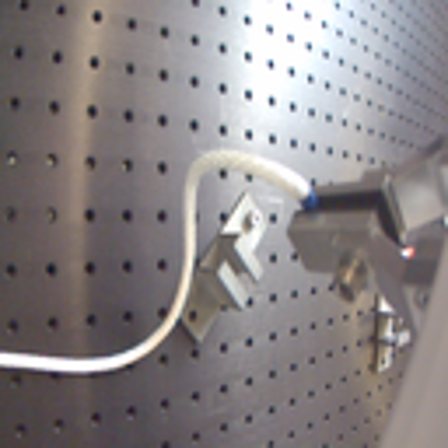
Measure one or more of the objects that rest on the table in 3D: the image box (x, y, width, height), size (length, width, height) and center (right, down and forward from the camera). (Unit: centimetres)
- silver metal bracket: [182, 192, 84, 151]; [8.7, 3.0, 2.8]; [0.5, 2.2, 25.7] cm

